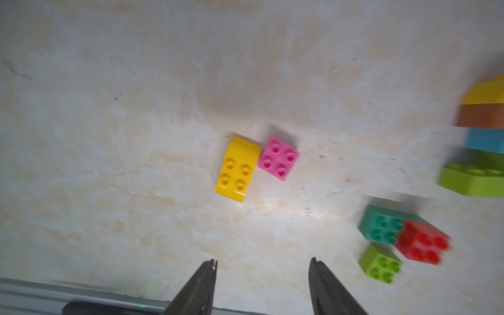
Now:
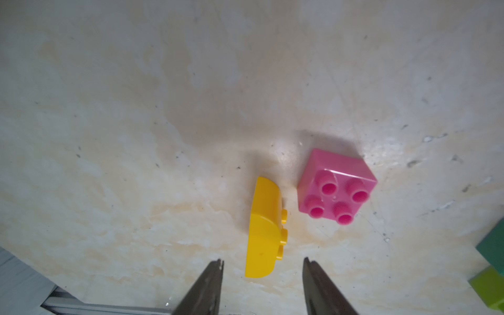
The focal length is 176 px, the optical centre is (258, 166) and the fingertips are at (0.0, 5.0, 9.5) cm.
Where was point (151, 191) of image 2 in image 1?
[157, 140]
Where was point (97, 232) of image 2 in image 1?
[82, 170]
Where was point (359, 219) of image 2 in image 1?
[293, 192]
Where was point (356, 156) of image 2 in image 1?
[293, 145]
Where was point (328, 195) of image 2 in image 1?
[275, 153]
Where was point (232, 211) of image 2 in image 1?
[212, 170]
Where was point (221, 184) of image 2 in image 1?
[212, 145]
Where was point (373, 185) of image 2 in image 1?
[298, 154]
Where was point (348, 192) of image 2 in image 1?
[285, 155]
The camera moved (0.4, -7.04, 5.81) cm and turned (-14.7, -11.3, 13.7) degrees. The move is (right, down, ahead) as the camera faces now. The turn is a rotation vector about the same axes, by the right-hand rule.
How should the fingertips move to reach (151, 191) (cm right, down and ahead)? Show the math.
Match in image 1: (157, 140)
Lens distortion: small
Without the rotation = (157, 140) rotated by (14.7, 11.3, -13.7) degrees = (187, 117)
Parallax in y = 117 - 191 = -74 px
Pixels from centre = 117 - 166 = -49 px
Depth = (focal length * move down - pixels from centre * move ahead) / parallax = (176 * (-7.04) - (-49) * 5.81) / (-74) = (-1239.04 - (-284.69)) / (-74) = -954.35 / (-74) = 12.9 cm
Right of the camera = (x - centre x) * depth / focal length = (151 - 258) * 12.9 / 176 = -7.8 cm
Down from the camera = (y - centre y) * depth / focal length = (191 - 166) * 12.9 / 176 = 1.8 cm
Offset = (right, down, depth) - fingertips = (-7.8, 1.8, 12.9) - (0.0, 5.0, 9.5) = (-7.8, -3.2, 3.4) cm
Is that point where the fingertips would close? no
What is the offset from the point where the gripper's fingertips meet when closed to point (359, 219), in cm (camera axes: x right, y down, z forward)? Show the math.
Match in image 1: (293, 192)
Lens distortion: small
Without the rotation = (293, 192) rotated by (14.7, 11.3, -13.7) degrees = (331, 133)
Parallax in y = 133 - 219 = -86 px
Pixels from centre = 133 - 166 = -33 px
Depth = (focal length * move down - pixels from centre * move ahead) / parallax = (176 * (-7.04) - (-33) * 5.81) / (-86) = (-1239.04 - (-191.73)) / (-86) = -1047.31 / (-86) = 12.2 cm
Right of the camera ~ 7.0 cm
Down from the camera ~ 3.4 cm
Offset = (right, down, depth) - fingertips = (7.0, 3.4, 12.2) - (0.0, 5.0, 9.5) = (7.0, -1.6, 2.7) cm
Is that point where the fingertips would close? no
